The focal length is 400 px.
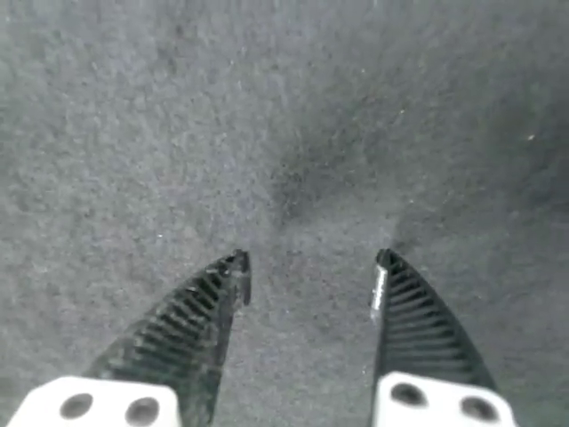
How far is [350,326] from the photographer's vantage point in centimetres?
15.1

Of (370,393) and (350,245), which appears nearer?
(350,245)

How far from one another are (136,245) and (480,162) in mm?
112

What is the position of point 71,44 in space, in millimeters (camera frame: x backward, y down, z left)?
(-104, -44, 57)

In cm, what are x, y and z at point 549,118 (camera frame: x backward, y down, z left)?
(-10.6, -2.5, -6.8)

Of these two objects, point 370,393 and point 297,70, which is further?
point 370,393

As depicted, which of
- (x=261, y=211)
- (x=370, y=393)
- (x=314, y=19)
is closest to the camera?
(x=314, y=19)

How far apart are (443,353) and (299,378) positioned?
0.095 m

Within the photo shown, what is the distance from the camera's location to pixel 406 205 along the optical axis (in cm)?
12.3

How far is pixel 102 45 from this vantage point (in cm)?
10.4

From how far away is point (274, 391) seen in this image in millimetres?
176

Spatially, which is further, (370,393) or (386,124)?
(370,393)

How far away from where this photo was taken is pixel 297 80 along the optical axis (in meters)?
0.105

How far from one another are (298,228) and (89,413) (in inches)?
3.00

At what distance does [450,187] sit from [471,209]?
0.035 feet

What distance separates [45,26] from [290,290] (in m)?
0.106

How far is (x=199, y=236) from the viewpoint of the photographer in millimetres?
133

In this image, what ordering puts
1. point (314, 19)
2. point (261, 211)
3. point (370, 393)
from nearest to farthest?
point (314, 19)
point (261, 211)
point (370, 393)

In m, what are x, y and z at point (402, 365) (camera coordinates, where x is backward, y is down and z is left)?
(-0.085, 0.032, -0.023)

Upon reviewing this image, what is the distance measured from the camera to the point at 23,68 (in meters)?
0.108

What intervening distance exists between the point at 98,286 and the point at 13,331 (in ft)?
0.167

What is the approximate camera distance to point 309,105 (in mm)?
108

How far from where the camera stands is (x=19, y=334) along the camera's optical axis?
0.541 feet
